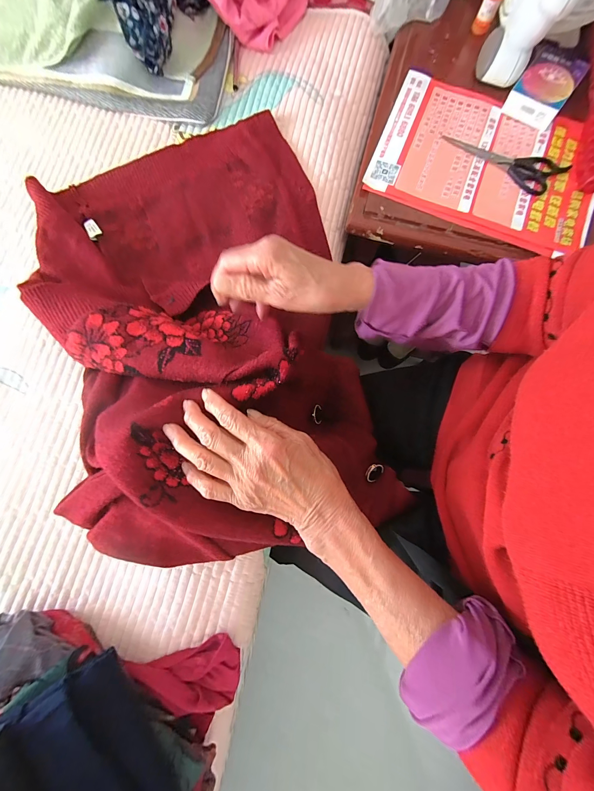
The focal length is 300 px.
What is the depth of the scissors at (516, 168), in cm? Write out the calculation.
Opposite edges: (441, 137), (572, 165)
Real size across the view ≈ 17.9 cm
Size in the image = √((572 − 441)² + (165 − 137)²) = 134 px
Depth = focal length × real size ÷ size in the image = 300 × 17.9 ÷ 134 = 40.1 cm
